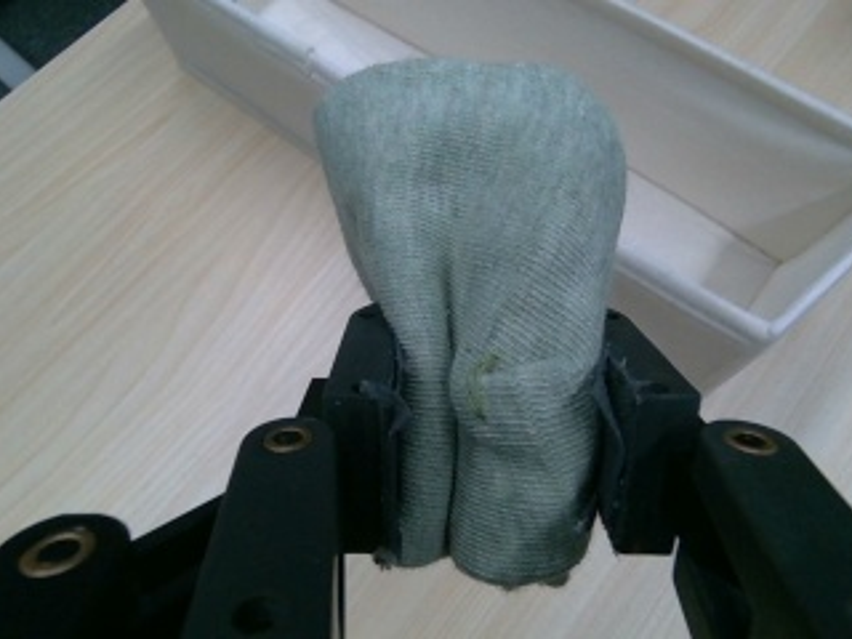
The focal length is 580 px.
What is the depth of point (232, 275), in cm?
33.5
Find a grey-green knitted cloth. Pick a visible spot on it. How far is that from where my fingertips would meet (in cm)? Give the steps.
Where the fingertips would meet: pixel (483, 358), depth: about 11.4 cm
Grey-green knitted cloth: pixel (475, 280), depth: about 8.7 cm
Forward = object depth - fingertip depth = 8.7 - 11.4 = -2.7 cm
Right of the fingertips: about -0.3 cm
Down from the fingertips: about -1.3 cm
Total distance = sqrt(forward^2 + right^2 + down^2) = sqrt((-2.7)^2 + (-0.3)^2 + (-1.3)^2) = 3.0 cm
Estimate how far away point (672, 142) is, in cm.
29.0
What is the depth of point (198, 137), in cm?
37.6
